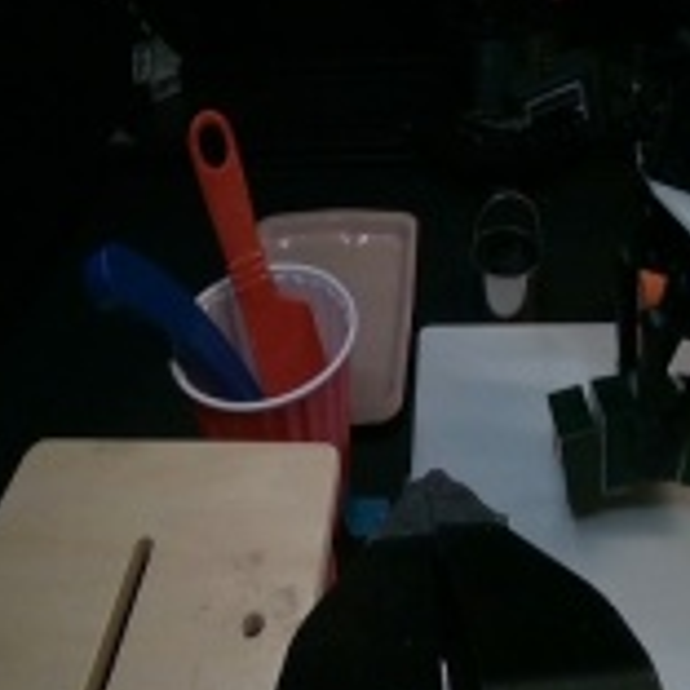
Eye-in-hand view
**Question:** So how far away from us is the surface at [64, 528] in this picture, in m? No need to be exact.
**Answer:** Maybe 0.29 meters.

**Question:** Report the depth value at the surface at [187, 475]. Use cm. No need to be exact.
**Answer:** Depth: 30 centimeters.

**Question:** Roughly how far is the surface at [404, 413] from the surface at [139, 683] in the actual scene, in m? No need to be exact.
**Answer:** About 0.27 meters apart.

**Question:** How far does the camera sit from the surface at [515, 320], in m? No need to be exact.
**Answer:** Close to 0.53 meters.

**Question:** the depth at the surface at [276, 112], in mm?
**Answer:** The camera is 818 millimeters from the surface at [276, 112].

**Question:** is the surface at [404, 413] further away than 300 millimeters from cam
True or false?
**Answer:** true

